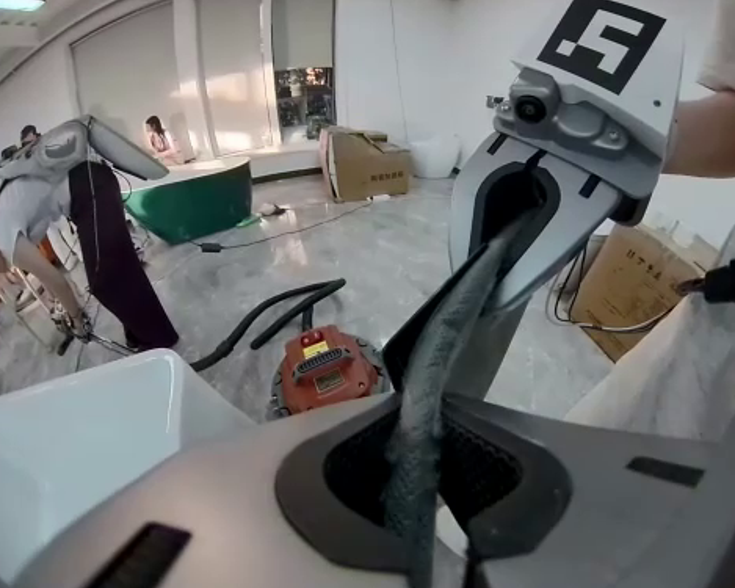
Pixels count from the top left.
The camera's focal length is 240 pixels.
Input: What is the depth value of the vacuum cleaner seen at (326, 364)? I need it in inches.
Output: 20.5 inches
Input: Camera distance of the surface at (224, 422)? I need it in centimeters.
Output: 48.6 centimeters
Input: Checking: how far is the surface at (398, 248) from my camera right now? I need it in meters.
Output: 1.618 meters
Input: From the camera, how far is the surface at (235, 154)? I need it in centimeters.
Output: 255.5 centimeters
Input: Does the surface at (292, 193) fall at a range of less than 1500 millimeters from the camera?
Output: No
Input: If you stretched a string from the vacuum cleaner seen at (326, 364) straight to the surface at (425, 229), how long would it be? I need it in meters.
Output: 1.536 meters
